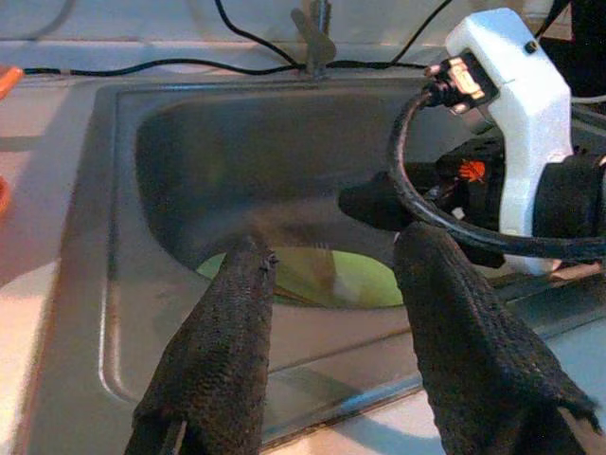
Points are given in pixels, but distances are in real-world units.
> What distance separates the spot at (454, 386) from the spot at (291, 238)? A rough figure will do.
Around 43 cm.
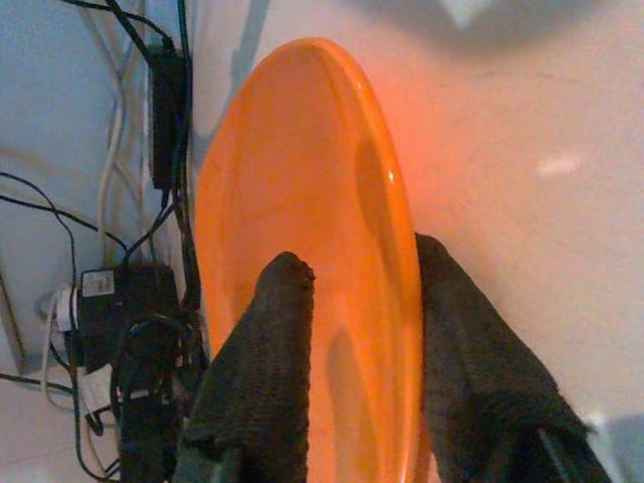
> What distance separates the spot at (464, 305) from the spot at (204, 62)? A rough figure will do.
Around 32 cm.
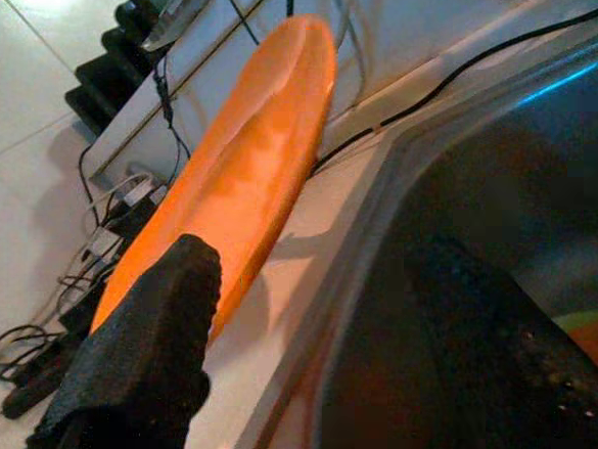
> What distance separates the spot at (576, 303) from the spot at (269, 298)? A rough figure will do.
Around 25 cm.
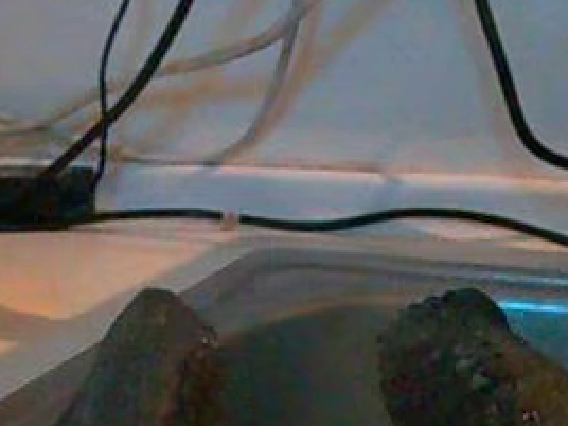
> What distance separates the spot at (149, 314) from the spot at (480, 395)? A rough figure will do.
Around 4 cm.
